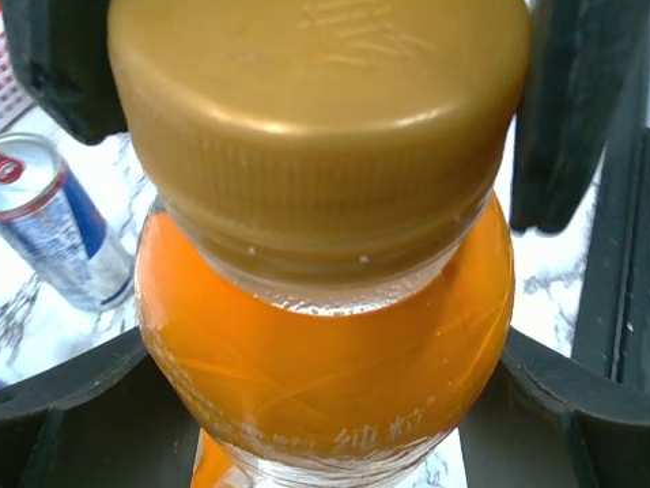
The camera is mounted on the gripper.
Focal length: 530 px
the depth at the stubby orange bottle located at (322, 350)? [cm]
About 7.1cm
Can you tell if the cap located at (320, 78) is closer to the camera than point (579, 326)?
Yes
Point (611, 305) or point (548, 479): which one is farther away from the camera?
Point (611, 305)
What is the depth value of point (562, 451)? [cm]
About 6.6cm
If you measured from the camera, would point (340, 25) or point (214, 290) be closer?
Point (340, 25)
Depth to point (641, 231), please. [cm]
About 42.1cm
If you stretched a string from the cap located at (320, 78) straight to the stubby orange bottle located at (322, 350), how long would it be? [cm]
About 3.9cm
